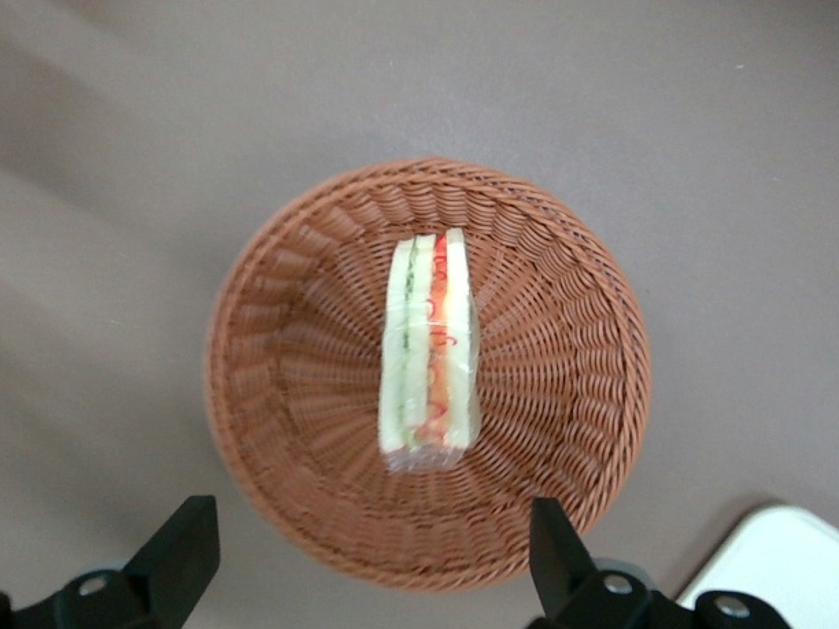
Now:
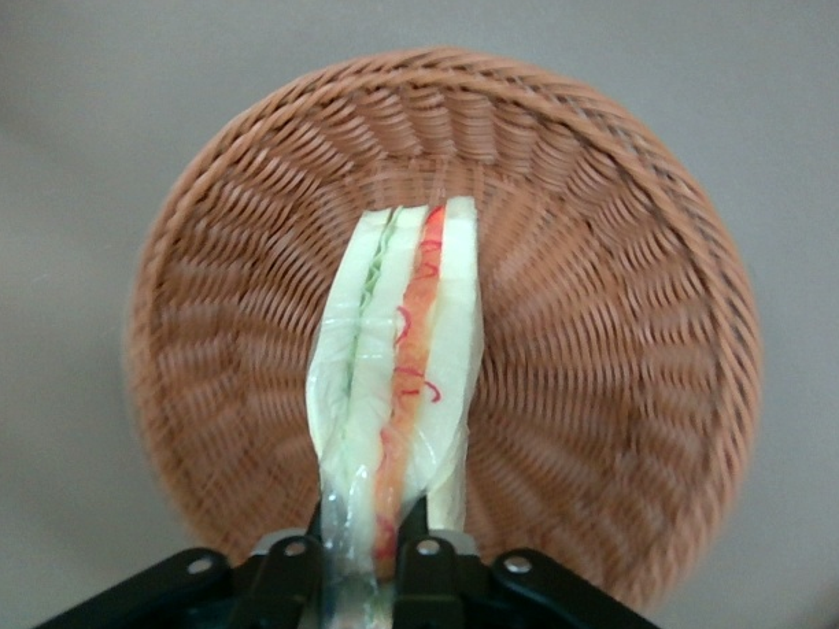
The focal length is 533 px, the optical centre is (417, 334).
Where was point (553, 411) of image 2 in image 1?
[517, 398]
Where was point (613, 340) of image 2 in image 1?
[556, 345]
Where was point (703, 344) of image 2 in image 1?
[613, 344]
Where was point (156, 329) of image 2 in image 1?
[227, 357]
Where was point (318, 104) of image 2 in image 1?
[345, 196]
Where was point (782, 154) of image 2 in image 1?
[657, 212]
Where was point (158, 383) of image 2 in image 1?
[228, 395]
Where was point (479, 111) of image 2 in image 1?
[456, 197]
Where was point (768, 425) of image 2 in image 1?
[664, 397]
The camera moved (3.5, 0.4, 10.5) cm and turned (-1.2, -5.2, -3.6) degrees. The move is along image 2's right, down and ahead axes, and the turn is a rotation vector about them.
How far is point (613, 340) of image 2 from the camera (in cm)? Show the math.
Match in image 1: (556, 345)
Lens distortion: small
Without the rotation = (556, 345) rotated by (1.2, 5.2, 3.6) degrees = (608, 344)
Shift in x = 608 - 613 = -5 px, too small to triangulate
Depth by eye ~ 26.7 cm
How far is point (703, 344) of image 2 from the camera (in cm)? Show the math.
Match in image 1: (613, 344)
Lens distortion: small
Without the rotation = (613, 344) rotated by (1.2, 5.2, 3.6) degrees = (669, 347)
Shift in x = 669 - 703 = -34 px
Pixels from centre = 669 - 417 = 252 px
Depth = (focal length * move right - pixels from centre * move ahead) / shift = (533 * 3.5 - 252 * 10.5) / (-34) = (1865.5 - 2646) / (-34) = -780.5 / (-34) = 23.0 cm
